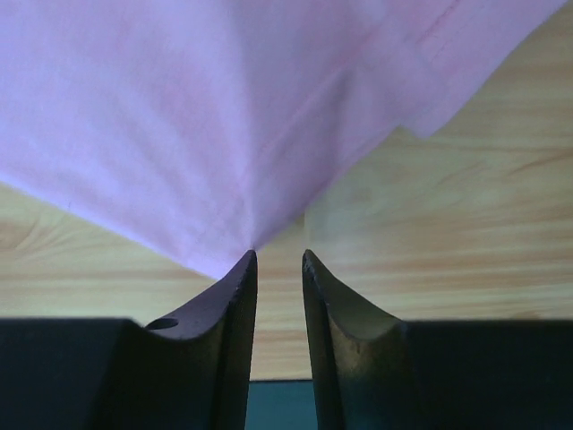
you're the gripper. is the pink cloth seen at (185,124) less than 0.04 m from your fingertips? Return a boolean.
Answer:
False
